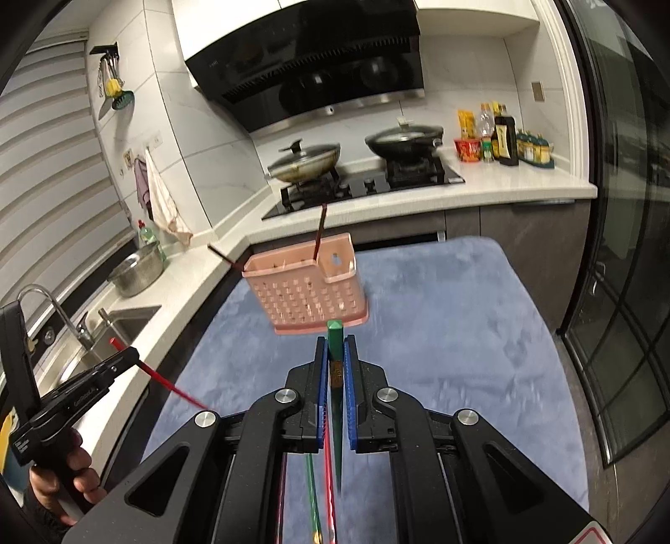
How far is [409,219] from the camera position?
30.19 inches

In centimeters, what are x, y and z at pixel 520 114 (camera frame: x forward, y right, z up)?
(86.8, 94.2, 85.9)

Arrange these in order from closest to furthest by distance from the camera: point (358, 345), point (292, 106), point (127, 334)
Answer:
point (358, 345)
point (127, 334)
point (292, 106)

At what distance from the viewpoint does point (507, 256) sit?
77.3cm

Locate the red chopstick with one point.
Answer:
(168, 383)

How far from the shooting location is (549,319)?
898mm

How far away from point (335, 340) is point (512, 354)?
13.19 inches

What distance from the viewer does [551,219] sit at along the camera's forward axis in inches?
25.59

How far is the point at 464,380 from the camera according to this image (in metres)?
0.31

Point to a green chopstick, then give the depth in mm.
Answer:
(335, 339), 110 mm

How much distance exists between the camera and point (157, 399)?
0.44 m

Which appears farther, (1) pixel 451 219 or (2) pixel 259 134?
(2) pixel 259 134

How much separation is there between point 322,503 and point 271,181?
1432mm

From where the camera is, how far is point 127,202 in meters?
0.87

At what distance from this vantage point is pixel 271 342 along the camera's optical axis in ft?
1.57

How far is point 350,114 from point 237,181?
63.4 cm

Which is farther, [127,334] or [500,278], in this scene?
[127,334]

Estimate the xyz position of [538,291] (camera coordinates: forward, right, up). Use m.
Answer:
(0.826, 0.826, -0.039)

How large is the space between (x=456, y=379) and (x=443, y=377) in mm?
19
